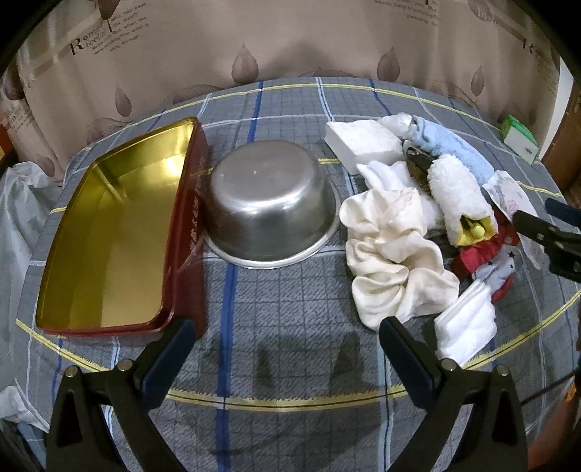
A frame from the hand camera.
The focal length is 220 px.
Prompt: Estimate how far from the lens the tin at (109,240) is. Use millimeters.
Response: ~189 mm

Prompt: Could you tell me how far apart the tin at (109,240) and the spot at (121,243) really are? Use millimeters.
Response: ~24 mm

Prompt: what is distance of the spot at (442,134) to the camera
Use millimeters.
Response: ~156 mm

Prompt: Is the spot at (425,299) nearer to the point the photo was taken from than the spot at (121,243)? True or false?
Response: True

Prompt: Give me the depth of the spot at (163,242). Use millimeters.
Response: ~181 mm

